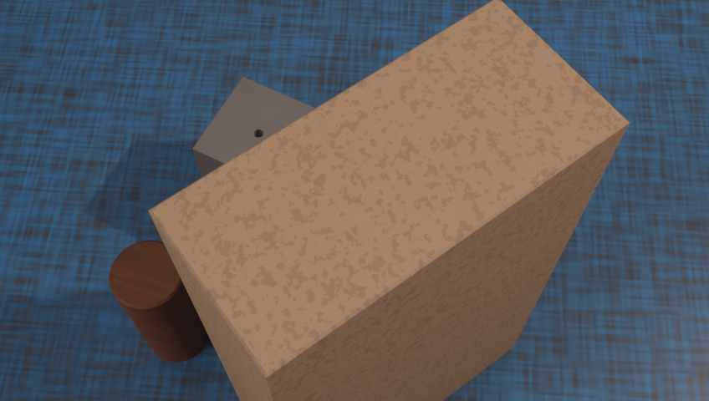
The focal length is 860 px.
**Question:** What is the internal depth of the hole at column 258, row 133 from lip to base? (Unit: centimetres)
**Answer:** ~0.4 cm

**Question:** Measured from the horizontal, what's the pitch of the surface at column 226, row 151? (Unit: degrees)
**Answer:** ~0 deg

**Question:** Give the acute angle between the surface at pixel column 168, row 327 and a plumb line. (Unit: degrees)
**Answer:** ~0 deg

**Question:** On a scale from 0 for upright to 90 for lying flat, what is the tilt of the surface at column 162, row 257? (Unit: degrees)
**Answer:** ~90 deg

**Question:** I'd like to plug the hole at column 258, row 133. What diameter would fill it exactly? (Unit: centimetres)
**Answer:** ~0.5 cm

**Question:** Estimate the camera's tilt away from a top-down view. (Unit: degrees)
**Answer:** ~27 deg

